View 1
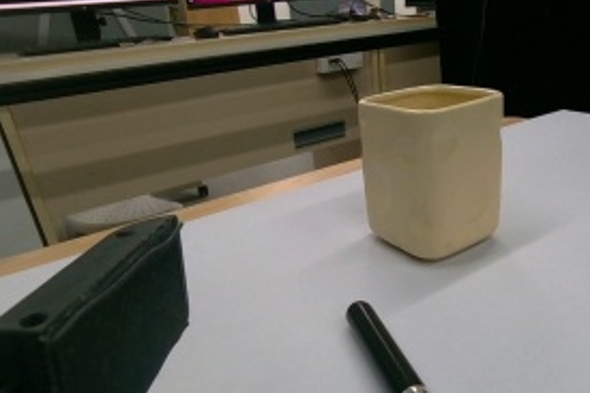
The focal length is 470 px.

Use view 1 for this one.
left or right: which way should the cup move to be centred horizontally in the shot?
left
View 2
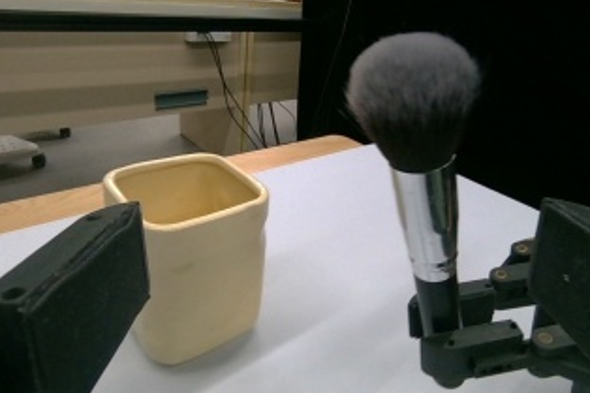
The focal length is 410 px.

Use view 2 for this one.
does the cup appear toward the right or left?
left
